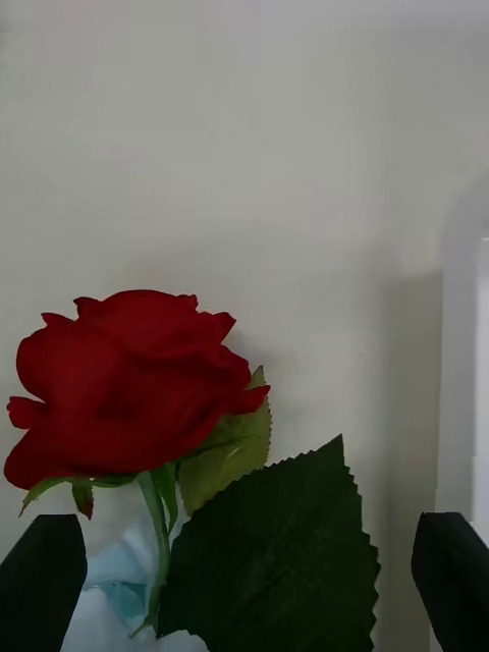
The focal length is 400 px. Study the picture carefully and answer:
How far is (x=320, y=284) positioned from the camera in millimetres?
188

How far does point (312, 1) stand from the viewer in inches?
7.38

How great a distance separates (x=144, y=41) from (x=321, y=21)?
3.32 inches

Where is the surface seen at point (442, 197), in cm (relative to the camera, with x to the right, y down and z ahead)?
(9.6, -6.2, 18.8)

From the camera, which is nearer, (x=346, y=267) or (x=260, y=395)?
(x=260, y=395)

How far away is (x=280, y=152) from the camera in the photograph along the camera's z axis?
7.39 inches

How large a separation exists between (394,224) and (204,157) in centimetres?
9.5

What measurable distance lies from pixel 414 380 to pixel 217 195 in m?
0.13

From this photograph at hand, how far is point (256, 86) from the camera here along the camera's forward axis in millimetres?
187

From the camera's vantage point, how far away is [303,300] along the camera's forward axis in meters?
0.19

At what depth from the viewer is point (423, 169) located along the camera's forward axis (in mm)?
188

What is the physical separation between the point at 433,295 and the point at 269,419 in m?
0.10

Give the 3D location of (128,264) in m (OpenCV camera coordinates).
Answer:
(-0.052, -0.030, 0.187)

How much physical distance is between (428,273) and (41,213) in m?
0.18

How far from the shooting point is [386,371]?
18.8 cm

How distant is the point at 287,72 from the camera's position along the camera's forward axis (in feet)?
0.61

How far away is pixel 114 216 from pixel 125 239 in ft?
0.04

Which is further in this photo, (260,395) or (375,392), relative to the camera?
(375,392)

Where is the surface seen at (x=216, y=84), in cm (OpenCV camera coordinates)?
(-1.1, -11.5, 18.7)

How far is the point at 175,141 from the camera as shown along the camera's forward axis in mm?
187

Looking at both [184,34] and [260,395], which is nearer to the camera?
[260,395]
